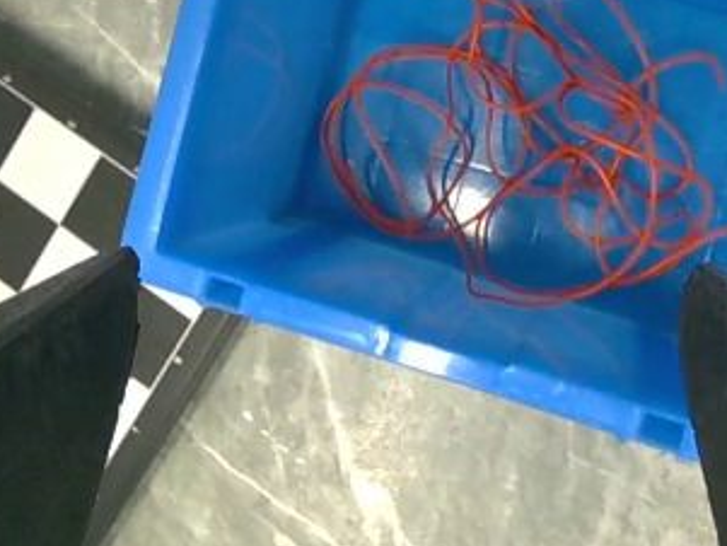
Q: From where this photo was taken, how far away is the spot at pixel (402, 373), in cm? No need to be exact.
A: 40 cm
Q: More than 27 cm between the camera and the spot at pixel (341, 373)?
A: Yep
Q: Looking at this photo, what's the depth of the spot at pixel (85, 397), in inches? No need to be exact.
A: 5 in
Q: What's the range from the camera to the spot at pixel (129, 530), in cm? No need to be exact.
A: 44 cm
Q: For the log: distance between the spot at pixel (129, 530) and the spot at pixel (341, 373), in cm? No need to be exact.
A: 12 cm
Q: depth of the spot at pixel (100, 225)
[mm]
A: 403 mm
